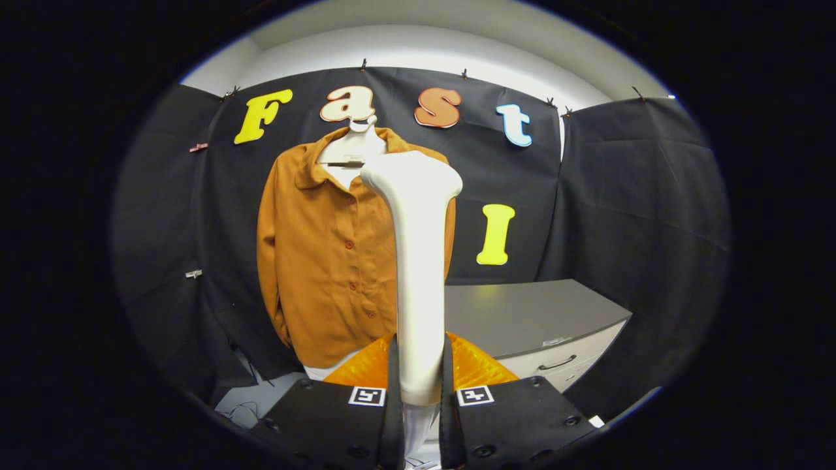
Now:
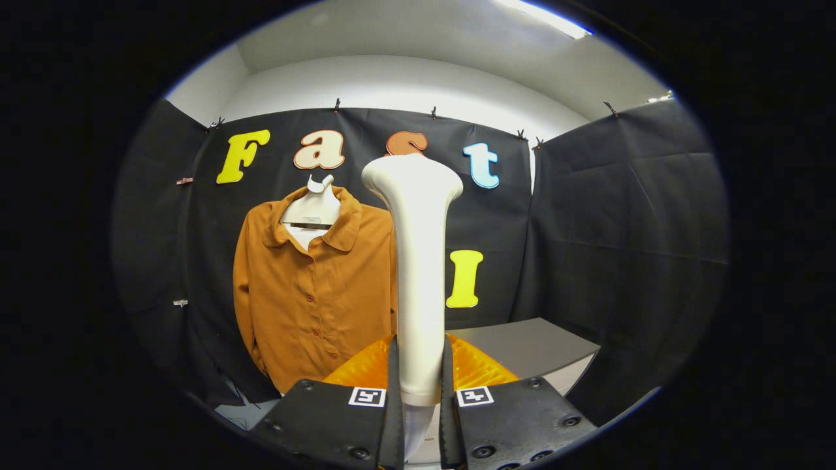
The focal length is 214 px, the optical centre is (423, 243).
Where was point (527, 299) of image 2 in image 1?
[554, 261]
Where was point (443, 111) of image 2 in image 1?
[473, 74]
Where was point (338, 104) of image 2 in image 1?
[365, 64]
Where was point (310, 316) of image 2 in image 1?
[348, 267]
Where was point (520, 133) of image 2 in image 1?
[549, 100]
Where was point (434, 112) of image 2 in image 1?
[464, 74]
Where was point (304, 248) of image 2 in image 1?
[346, 187]
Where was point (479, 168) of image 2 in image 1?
[512, 126]
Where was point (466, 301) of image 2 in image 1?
[496, 258]
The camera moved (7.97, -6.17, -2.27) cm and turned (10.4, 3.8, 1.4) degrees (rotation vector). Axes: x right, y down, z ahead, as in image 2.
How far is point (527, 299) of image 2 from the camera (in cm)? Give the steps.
Match in image 1: (554, 261)
Lens distortion: too large to triangulate
Depth by eye ≈ 99.6 cm
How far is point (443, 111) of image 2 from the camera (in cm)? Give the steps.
Match in image 1: (473, 74)
Lens distortion: too large to triangulate
Depth by eye ≈ 95.1 cm
